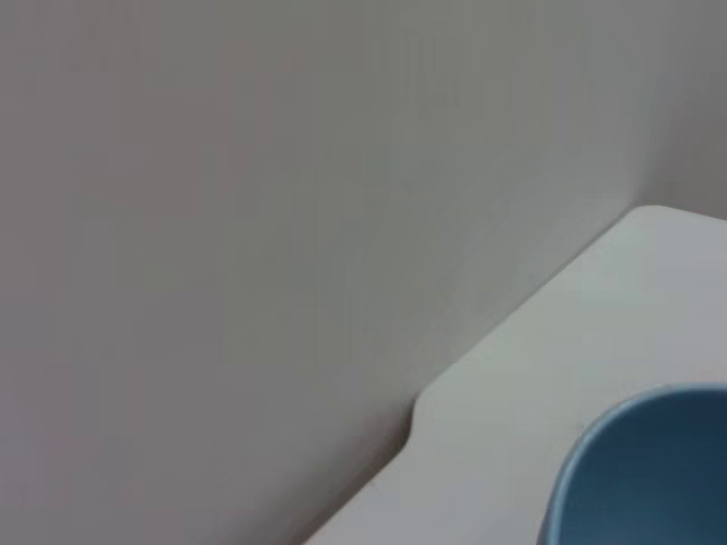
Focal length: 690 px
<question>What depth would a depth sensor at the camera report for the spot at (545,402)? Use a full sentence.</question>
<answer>The camera is separated from the spot at (545,402) by 47.3 centimeters.</answer>
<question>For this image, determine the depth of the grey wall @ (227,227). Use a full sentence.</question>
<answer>The grey wall @ (227,227) appears at a camera distance of 30.2 centimeters.</answer>
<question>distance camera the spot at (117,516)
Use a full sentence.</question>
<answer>From where the picture was taken, the spot at (117,516) is about 30.9 centimeters away.</answer>
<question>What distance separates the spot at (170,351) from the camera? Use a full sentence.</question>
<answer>The camera is separated from the spot at (170,351) by 30.1 centimeters.</answer>
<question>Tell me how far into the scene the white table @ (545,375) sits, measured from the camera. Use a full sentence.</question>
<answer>As far as I can tell, the white table @ (545,375) is 49.7 centimeters from the camera.</answer>
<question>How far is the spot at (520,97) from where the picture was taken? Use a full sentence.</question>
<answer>The spot at (520,97) appears at a camera distance of 46.1 centimeters.</answer>
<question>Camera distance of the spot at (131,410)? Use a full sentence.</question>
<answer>The range from the camera to the spot at (131,410) is 29.5 centimeters.</answer>
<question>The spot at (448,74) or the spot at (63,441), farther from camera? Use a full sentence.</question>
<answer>Depth comparison of the spot at (448,74) and the spot at (63,441): the farther is the spot at (448,74).</answer>
